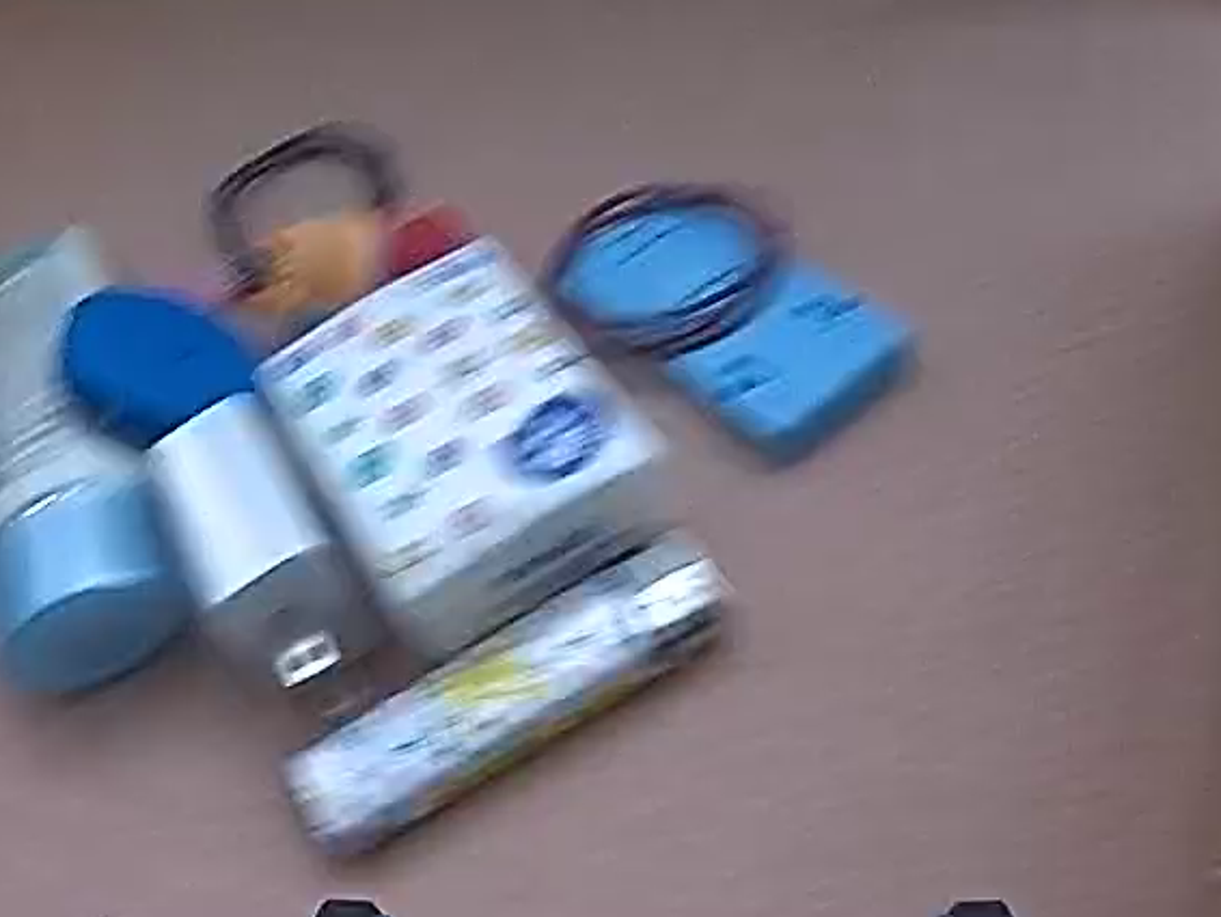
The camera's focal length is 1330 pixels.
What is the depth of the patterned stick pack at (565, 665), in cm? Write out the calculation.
True span ≈ 8.5 cm
Edge pixels: (302, 823), (716, 575)
Apparent span = √((716 − 302)² + (823 − 575)²) = 483 px
Depth = focal length × true span / apparent span = 1330 × 8.5 / 483 = 23.4 cm
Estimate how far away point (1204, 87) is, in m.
0.289
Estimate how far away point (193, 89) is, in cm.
37.4
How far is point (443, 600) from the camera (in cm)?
22.9
